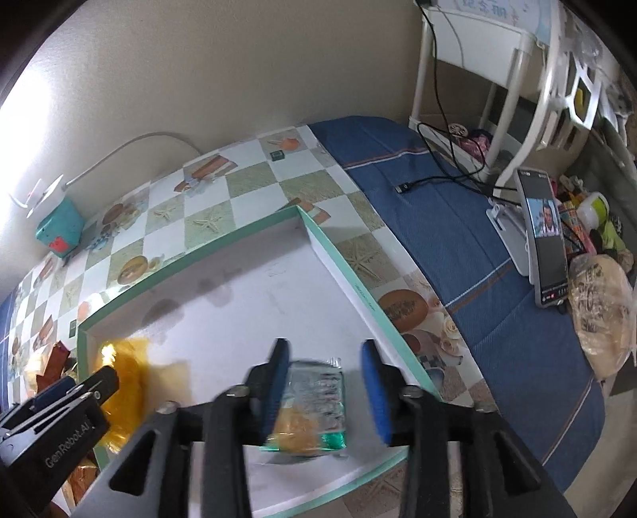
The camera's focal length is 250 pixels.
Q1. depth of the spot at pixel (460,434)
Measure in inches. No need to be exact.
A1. That's 2 in.

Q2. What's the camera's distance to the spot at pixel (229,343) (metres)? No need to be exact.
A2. About 0.19 m.

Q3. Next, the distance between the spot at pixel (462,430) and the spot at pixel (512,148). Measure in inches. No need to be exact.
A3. Just about 30 in.

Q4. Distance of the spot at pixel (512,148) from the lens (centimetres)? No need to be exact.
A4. About 46 cm.

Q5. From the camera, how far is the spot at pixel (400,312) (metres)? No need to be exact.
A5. Roughly 0.21 m from the viewpoint.

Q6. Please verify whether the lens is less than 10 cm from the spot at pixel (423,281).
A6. Nope

